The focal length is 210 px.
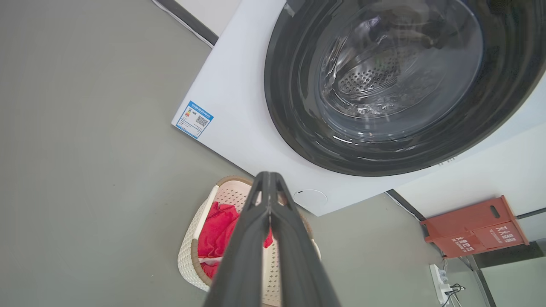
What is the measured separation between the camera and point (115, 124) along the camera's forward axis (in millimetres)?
537

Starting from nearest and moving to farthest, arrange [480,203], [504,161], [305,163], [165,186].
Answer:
[165,186], [305,163], [504,161], [480,203]

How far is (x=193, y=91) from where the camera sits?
52.0cm

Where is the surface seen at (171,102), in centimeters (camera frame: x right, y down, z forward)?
(-32.9, -14.7, 68.3)

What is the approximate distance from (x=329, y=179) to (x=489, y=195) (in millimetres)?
1454

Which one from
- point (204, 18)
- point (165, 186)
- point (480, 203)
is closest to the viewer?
point (165, 186)

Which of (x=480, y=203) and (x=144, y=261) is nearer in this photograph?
(x=144, y=261)

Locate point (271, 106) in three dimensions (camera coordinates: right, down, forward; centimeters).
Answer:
(0.0, -9.4, 47.8)

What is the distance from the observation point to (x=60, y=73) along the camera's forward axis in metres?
0.511

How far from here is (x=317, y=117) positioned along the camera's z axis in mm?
509

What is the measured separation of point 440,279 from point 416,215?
428 mm

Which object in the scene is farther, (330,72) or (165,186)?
(165,186)

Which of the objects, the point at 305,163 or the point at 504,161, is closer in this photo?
the point at 305,163

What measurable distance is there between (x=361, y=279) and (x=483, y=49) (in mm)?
846

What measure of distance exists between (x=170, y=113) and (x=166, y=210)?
0.308m

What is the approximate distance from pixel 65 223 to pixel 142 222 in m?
0.134

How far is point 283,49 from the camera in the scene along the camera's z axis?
39.2 cm

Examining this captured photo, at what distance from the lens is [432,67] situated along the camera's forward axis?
418 mm

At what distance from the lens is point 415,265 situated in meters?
1.154

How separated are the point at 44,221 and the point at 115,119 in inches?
10.97

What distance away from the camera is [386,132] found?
52.6 centimetres

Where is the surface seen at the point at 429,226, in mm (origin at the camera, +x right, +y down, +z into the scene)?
(1180, 592, 1527)

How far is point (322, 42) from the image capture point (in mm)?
395
